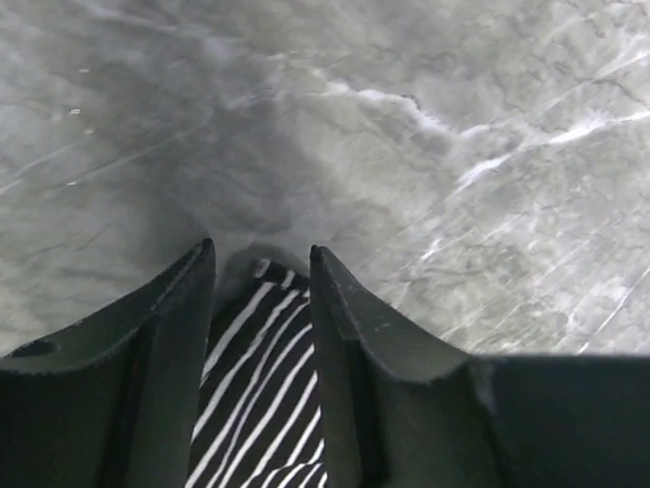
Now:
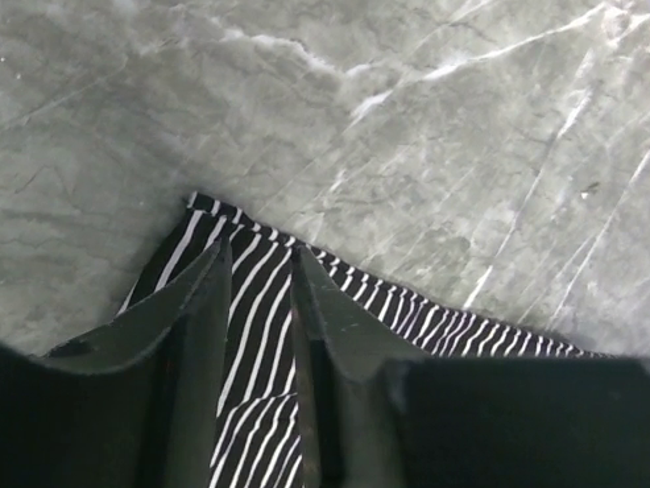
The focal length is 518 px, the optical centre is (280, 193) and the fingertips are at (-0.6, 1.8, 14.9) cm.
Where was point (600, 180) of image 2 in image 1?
out of view
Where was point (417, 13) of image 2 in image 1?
[556, 68]
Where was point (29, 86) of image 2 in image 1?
[101, 140]
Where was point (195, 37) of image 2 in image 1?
[293, 90]
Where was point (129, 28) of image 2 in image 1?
[219, 79]
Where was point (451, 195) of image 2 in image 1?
[557, 269]
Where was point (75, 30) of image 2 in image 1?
[157, 81]
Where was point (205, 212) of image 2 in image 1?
[275, 284]
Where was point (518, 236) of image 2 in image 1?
[625, 314]
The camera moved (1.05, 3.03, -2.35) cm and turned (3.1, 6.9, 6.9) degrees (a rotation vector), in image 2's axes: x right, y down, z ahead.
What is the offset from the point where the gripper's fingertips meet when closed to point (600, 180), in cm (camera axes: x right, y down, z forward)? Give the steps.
Match in image 1: out of view, so can't triangulate
Depth by eye ≈ 31.7 cm
Right of the camera ≈ 19.9 cm
Down from the camera ≈ -0.8 cm
From the fingertips = (right, down, depth) − fingertips = (19.9, -0.8, 31.7) − (-0.6, 1.8, 14.9) = (20.5, -2.6, 16.8) cm
Between the fingers? no
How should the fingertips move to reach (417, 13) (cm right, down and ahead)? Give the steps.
Match in image 1: (556, 68)
Lens distortion: small
Corrected for the turn = (556, 68) rotated by (-3.1, -6.9, -6.9) degrees = (464, 76)
Disparity in y = 76 − 13 = 63 px
Pixels from centre = 76 − 193 = -117 px
Depth = (focal length × move down − pixels from centre × move ahead) / disparity = (518 × 3.03 − (-117) × (-2.35)) / 63 = (1569.54 − 274.95) / 63 = 1294.59 / 63 = 20.5 cm
Right of the camera = (x − centre x) × depth / focal length = (417 − 280) × 20.5 / 518 = 5.4 cm
Down from the camera = (y − centre y) × depth / focal length = (13 − 193) × 20.5 / 518 = -7.1 cm
From the fingertips = (right, down, depth) − fingertips = (5.4, -7.1, 20.5) − (-0.6, 1.8, 14.9) = (6.0, -8.9, 5.6) cm
Between the fingers? no
